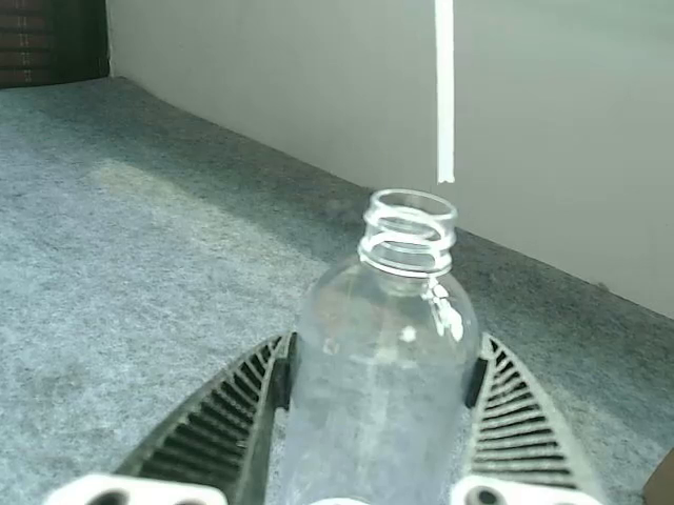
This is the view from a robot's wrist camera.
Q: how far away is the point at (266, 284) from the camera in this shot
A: 359 mm
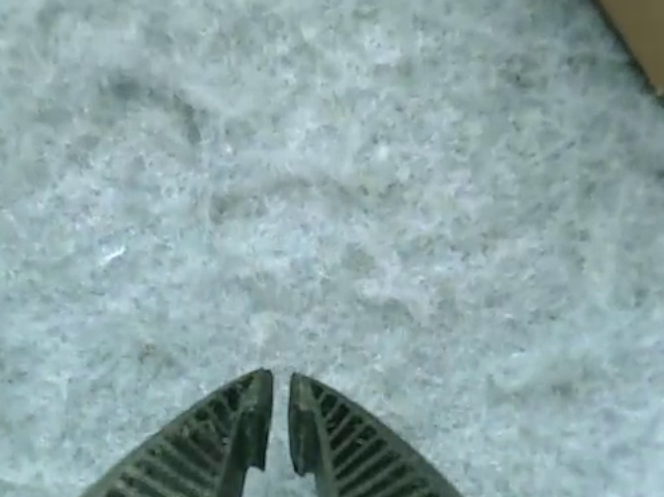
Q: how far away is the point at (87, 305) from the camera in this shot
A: 145 mm
